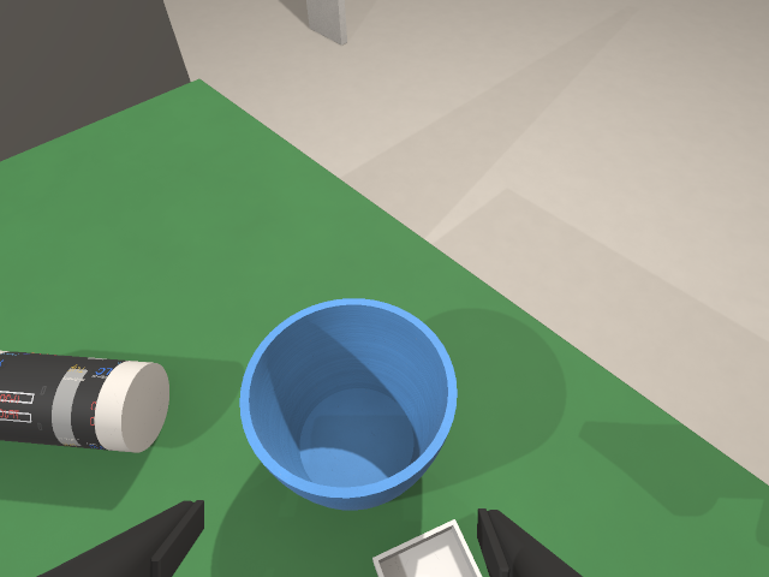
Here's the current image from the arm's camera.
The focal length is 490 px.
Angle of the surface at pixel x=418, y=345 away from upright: 5 degrees
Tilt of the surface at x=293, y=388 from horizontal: 77 degrees
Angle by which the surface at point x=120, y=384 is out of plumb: 87 degrees
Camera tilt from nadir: 38 degrees
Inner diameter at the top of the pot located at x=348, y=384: 0.097 metres
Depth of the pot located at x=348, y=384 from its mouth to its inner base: 0.074 metres
